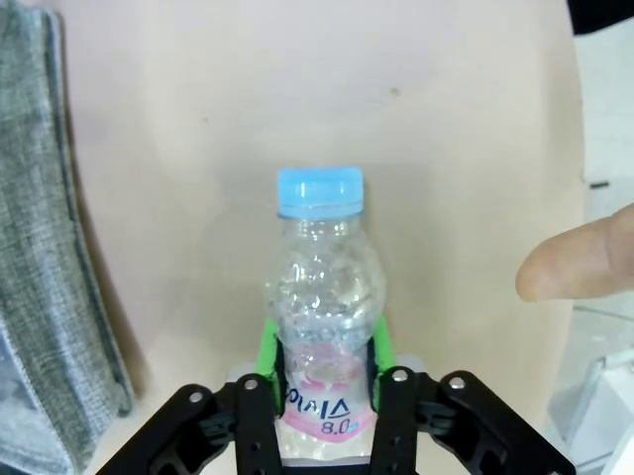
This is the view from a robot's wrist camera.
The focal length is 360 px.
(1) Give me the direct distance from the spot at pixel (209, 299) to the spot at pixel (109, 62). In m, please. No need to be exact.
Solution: 0.14
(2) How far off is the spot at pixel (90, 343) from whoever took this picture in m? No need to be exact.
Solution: 0.16
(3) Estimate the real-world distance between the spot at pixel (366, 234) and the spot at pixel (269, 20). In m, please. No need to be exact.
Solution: 0.11
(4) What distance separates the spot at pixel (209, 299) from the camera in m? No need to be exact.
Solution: 0.18
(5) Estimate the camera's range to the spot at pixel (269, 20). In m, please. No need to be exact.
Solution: 0.14
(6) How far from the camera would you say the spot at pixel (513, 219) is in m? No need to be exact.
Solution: 0.15
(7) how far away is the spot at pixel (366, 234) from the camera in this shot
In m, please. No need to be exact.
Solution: 0.16
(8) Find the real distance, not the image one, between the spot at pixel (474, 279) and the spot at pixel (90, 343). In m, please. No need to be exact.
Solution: 0.20
